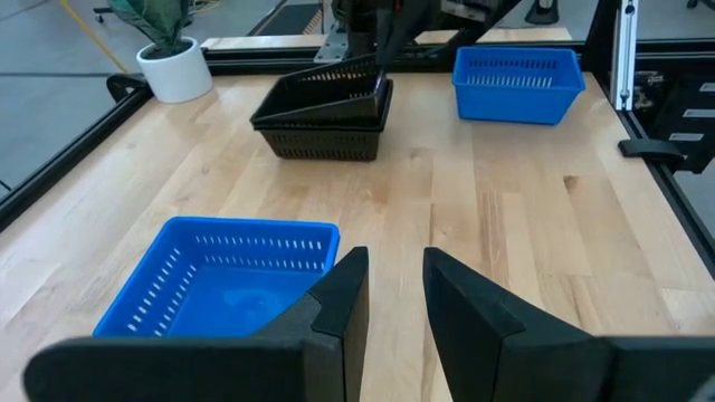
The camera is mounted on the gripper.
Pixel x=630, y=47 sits 0.476 meters from the camera.
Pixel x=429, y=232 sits 0.363 meters from the camera.
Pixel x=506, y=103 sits 0.459 meters from the camera.
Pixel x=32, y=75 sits 3.088 meters from the camera.
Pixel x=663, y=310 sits 0.286 meters from the camera.
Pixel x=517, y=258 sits 0.332 meters from the camera.
